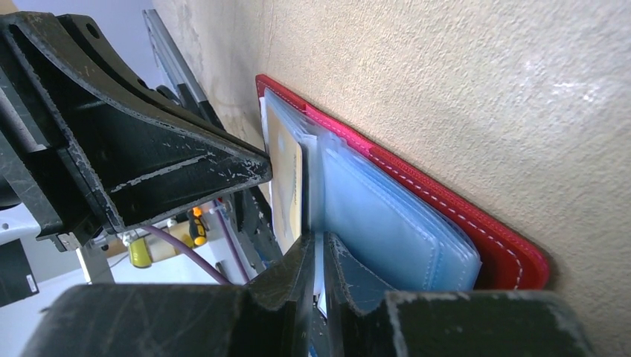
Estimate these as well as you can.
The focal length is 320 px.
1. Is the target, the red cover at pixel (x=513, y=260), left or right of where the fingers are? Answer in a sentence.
I'd say right.
